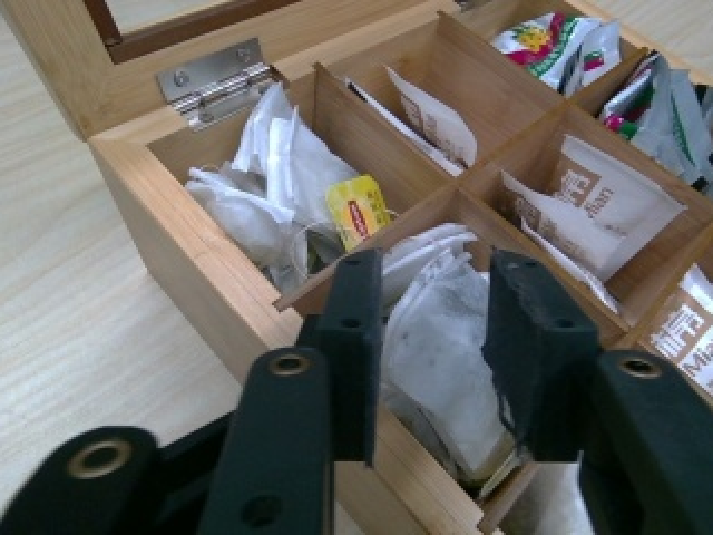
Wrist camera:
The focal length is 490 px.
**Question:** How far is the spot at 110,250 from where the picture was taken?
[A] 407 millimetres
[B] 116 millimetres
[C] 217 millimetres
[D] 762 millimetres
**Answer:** [C] 217 millimetres

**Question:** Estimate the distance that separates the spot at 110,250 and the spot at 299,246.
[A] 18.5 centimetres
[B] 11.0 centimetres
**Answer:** [B] 11.0 centimetres

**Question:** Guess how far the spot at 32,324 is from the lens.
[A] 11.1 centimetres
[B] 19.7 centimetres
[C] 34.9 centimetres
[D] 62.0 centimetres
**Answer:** [B] 19.7 centimetres

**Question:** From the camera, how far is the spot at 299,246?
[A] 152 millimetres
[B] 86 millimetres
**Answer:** [A] 152 millimetres

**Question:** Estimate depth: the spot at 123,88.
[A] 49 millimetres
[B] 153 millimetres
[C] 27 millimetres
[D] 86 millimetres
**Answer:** [B] 153 millimetres

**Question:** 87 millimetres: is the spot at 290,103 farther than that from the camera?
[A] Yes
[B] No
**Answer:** [A] Yes

